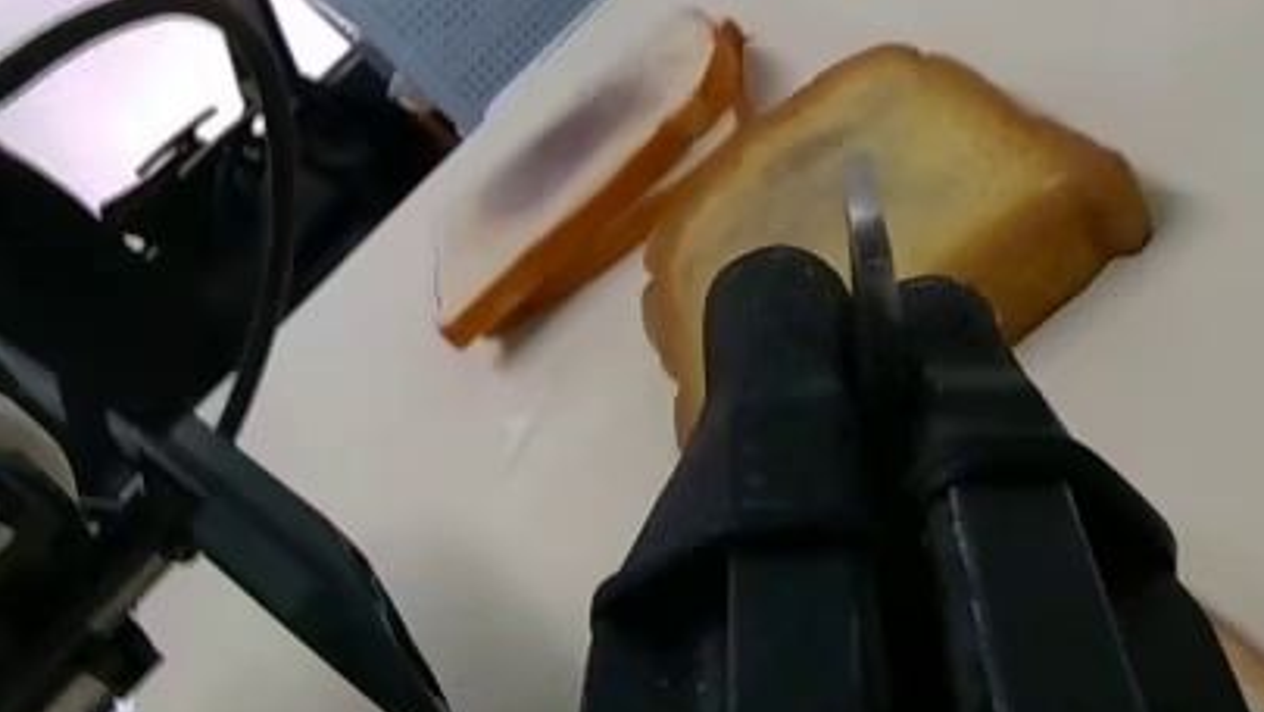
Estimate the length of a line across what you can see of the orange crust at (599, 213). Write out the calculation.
Physical span ≈ 12.8 cm
Edges: (493, 333), (741, 53)
Apparent span = sqrt((741 - 493)^2 + (333 - 53)^2) = 374 px
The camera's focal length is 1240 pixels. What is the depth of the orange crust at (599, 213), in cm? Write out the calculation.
Depth = focal length * physical span / apparent span = 1240 * 12.8 / 374 = 42.4 cm
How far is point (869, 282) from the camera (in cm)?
8.9
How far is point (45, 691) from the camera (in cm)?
19.9
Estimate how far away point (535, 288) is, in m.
0.404
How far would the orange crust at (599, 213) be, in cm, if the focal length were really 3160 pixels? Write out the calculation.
Depth = focal length * physical span / apparent span = 3160 * 12.8 / 374 = 108.1 cm
